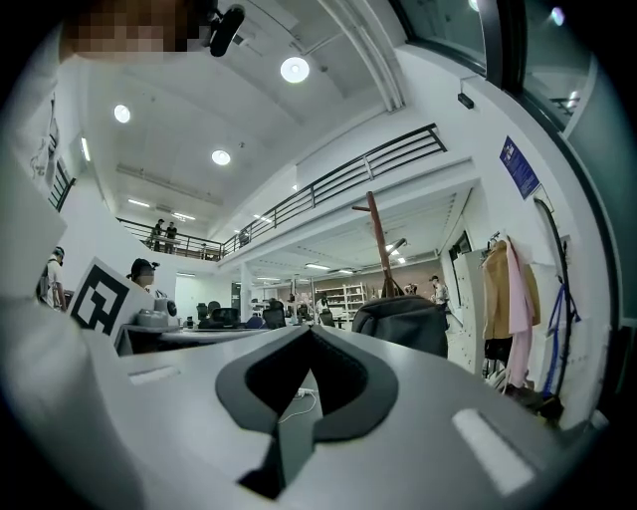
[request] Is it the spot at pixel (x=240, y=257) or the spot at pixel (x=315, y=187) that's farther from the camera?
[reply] The spot at pixel (x=240, y=257).
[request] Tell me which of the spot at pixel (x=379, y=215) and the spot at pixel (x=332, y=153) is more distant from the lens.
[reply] The spot at pixel (x=332, y=153).
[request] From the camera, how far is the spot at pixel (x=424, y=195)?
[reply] 1.70 meters.
